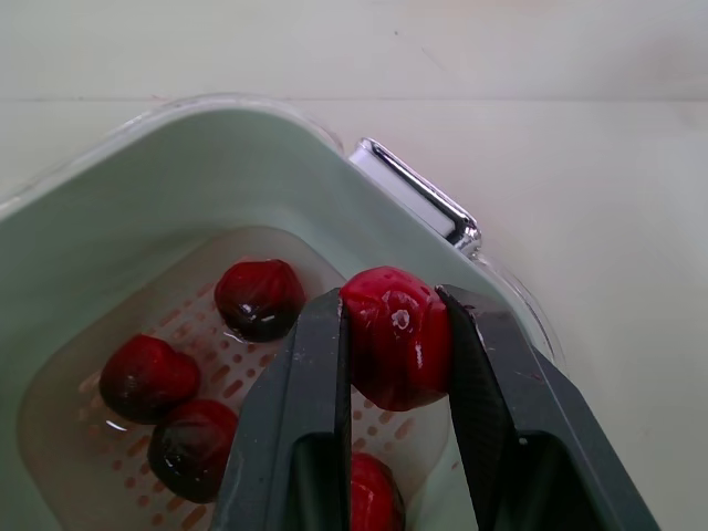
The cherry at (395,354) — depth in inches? It's roughly 3.2 inches from the lens.
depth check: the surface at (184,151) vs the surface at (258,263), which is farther It would be the surface at (258,263).
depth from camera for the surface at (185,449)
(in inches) Around 5.3 inches.
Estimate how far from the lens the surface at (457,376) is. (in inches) I'd say 3.2 inches.
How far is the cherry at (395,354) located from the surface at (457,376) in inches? 0.5 inches or so.
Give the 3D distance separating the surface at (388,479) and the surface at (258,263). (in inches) That's roughly 3.5 inches.
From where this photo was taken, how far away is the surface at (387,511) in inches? Roughly 5.1 inches.
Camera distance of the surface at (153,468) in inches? It's 5.4 inches away.
